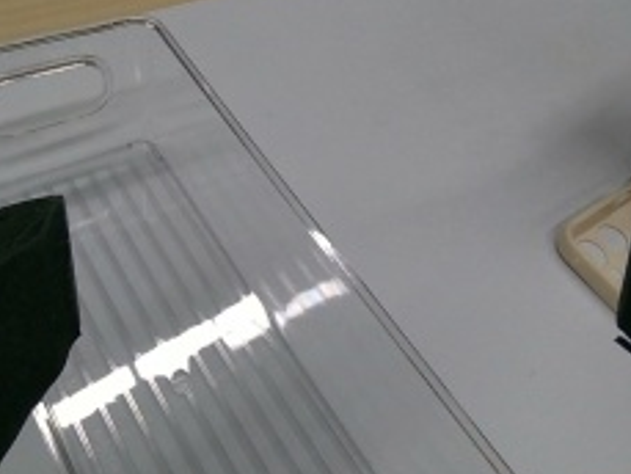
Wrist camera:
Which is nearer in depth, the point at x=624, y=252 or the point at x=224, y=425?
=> The point at x=224, y=425
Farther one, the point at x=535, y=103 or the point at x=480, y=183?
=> The point at x=535, y=103
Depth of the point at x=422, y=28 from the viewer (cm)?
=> 41.6 cm
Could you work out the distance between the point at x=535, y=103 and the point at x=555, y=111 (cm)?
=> 1.3 cm
